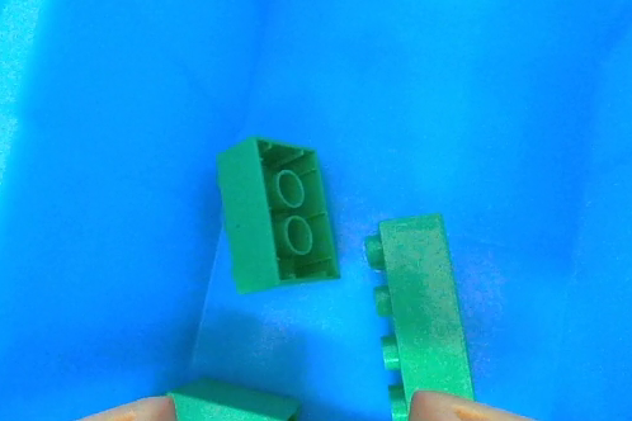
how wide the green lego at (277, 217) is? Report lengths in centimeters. roughly 3.4 centimeters
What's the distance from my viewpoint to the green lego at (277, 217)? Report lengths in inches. roughly 6.5 inches
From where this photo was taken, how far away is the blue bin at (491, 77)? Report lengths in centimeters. roughly 18.0 centimeters
